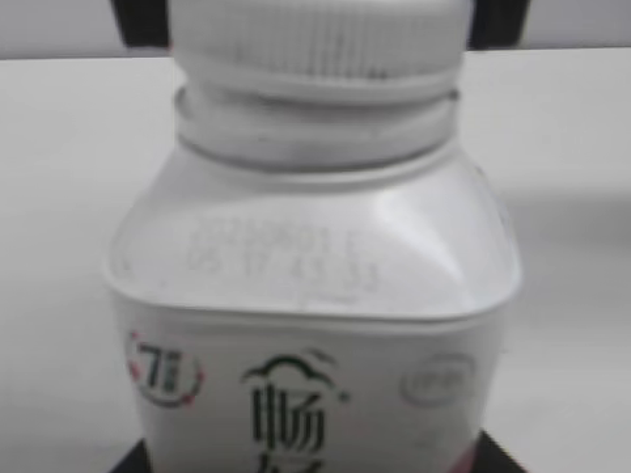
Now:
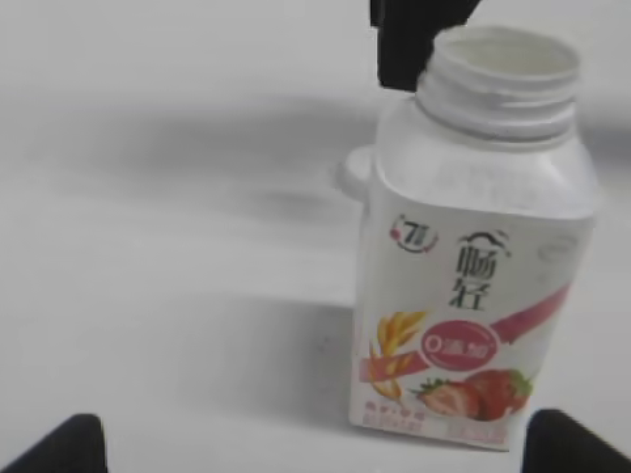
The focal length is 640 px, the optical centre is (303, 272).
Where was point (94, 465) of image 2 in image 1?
on the gripper
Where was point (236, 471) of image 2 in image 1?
out of view
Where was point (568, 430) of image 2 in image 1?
on the gripper
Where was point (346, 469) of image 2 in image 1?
out of view
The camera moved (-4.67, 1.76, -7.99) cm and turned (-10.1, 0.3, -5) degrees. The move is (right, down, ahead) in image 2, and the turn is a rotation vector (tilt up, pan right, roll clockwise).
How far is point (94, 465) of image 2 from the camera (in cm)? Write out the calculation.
Same point in image 1: it moves with the camera, so can't triangulate
Depth by eye ≈ 11.3 cm
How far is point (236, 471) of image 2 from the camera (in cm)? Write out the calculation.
Same point in image 1: out of view, so can't triangulate
Depth by eye ≈ 24.1 cm
